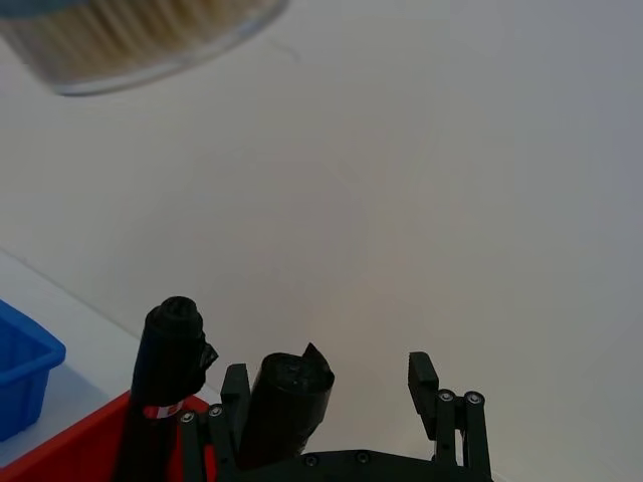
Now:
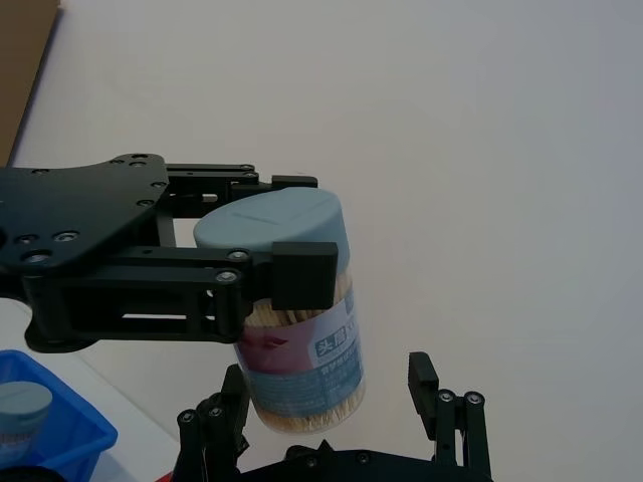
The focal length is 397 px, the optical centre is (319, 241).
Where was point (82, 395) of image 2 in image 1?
[37, 307]
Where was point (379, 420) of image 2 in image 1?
[374, 316]
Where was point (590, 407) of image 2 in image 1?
[630, 289]
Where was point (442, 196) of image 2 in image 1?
[456, 28]
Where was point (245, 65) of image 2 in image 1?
out of view
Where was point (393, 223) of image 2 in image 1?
[389, 73]
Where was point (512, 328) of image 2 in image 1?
[541, 201]
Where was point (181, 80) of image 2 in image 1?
out of view
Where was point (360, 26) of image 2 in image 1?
out of view
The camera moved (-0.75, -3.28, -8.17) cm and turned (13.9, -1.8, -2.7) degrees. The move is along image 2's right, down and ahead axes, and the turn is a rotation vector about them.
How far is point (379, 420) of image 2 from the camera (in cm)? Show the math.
In image 1: (374, 316)
Lens distortion: small
With the camera's turn undone = (374, 316) rotated by (-13.9, 1.8, 2.7) degrees = (386, 427)
Shift in x = 386 - 379 = 7 px, too small to triangulate
Estimated depth ≈ 40.1 cm
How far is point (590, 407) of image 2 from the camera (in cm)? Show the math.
In image 1: (630, 289)
Lens distortion: small
With the camera's turn undone = (630, 289) rotated by (-13.9, 1.8, 2.7) degrees = (668, 411)
Shift in x = 668 - 590 = 78 px
Pixels from centre = 668 - 319 = 349 px
Depth = (focal length * move right - pixels from centre * move ahead) / shift = (397 * (-0.75) - 349 * (-8.17)) / 78 = (-297.75 - (-2851.33)) / 78 = 2553.58 / 78 = 32.7 cm
